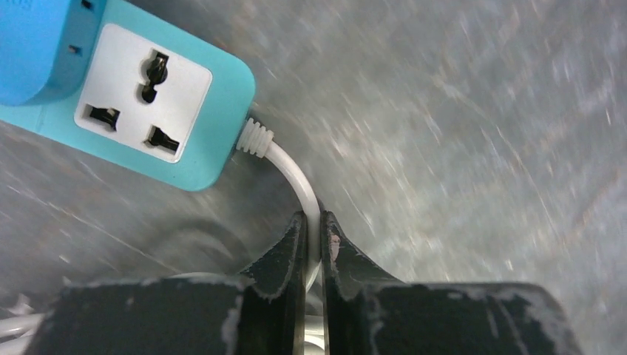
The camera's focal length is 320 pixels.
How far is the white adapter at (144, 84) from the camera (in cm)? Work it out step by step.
Physical size ~ 3.2 cm
Edge pixels: (121, 143), (160, 47)
Apparent size = sqrt((160 - 121)**2 + (143 - 47)**2) = 104 px
Distance from the camera = focal length * physical size / apparent size = 320 * 3.2 / 104 = 9.8 cm
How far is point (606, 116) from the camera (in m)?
0.164
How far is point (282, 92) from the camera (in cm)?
13.5
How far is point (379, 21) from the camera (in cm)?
13.4
